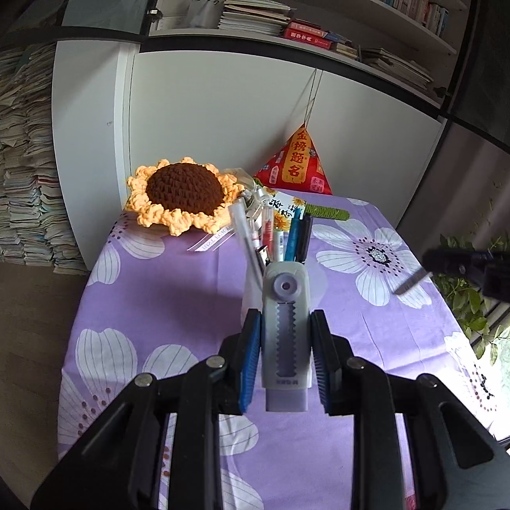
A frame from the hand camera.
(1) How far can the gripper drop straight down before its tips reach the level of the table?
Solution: The tips are 0.136 metres up.
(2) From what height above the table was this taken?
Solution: The camera is at 0.246 metres.
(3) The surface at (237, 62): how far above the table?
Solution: It's 0.278 metres up.
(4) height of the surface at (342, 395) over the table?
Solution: It's 0.175 metres up.
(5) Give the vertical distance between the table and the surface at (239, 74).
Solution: Its height is 0.243 metres.
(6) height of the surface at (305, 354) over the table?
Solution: It's 0.146 metres up.
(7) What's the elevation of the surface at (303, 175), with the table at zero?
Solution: It's 0.023 metres up.
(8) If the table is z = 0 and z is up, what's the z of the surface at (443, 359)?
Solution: It's 0.000 metres up.
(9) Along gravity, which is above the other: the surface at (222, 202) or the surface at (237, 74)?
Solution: The surface at (237, 74) is higher.
